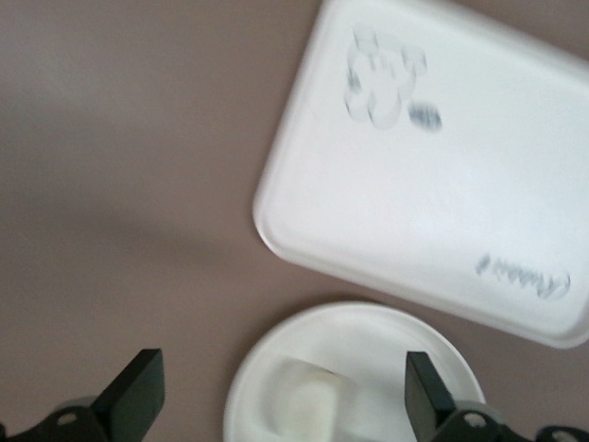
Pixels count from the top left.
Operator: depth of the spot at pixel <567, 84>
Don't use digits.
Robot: thirteen inches
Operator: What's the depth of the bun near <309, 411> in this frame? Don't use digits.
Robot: thirteen inches
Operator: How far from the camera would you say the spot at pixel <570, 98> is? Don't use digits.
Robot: thirteen inches
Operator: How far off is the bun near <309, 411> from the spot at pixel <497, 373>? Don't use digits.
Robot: six inches
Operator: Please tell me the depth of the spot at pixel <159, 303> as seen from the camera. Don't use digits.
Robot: thirteen inches
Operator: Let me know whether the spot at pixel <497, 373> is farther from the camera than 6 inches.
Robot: yes
